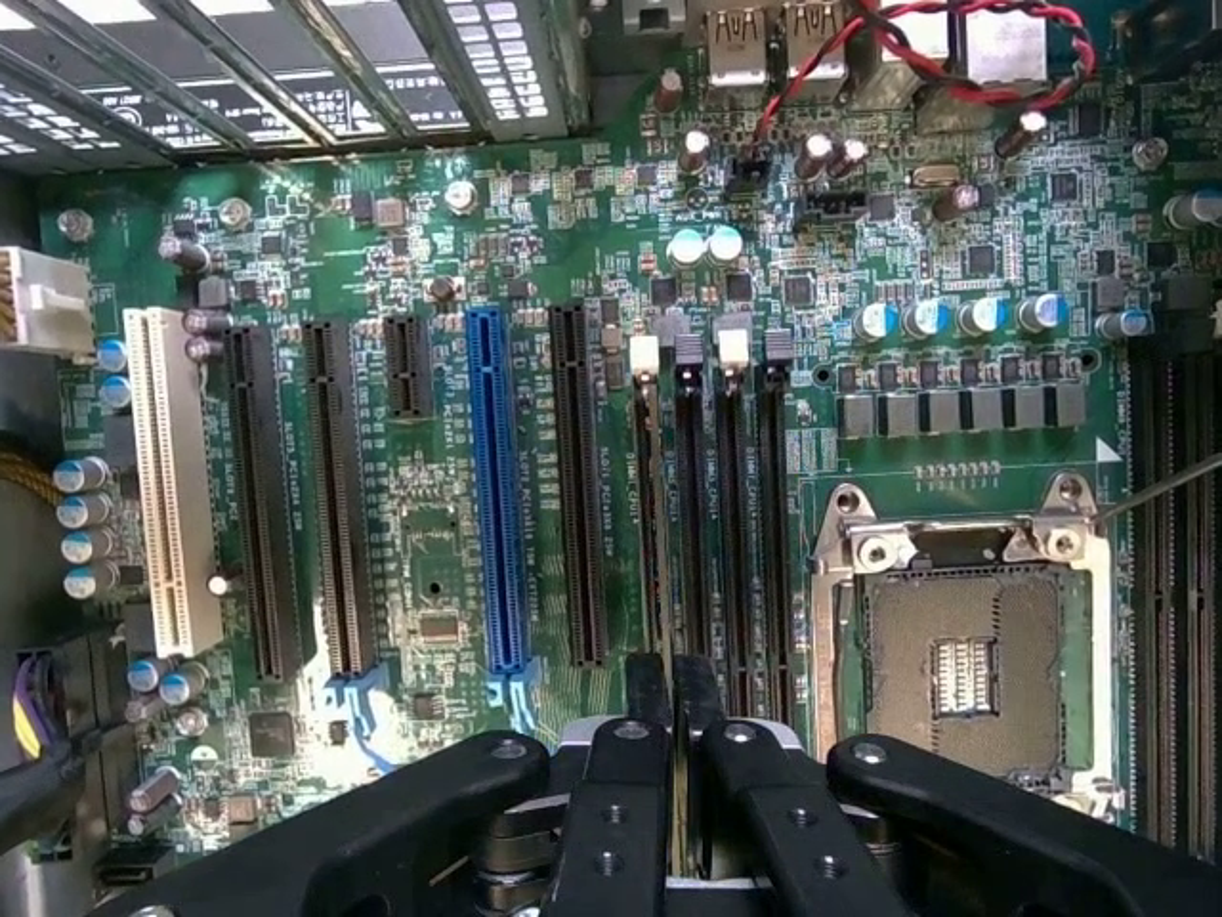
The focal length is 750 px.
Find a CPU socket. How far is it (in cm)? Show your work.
Location: (965, 658)
Endpoints: (811, 656), (1112, 643)
Size in pixels = sqrt((1112 - 811)^2 + (656 - 643)^2) = 301 px
Actual size ≈ 7.8 cm
Depth = focal length * actual size / size in pixels = 750 * 7.8 / 301 = 19.4 cm
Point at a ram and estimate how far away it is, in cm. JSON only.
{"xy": [652, 507], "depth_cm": 19.2}
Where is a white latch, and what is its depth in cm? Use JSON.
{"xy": [644, 352], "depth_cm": 17.6}
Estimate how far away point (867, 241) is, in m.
0.188
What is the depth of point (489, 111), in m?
0.172
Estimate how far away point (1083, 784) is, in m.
0.194
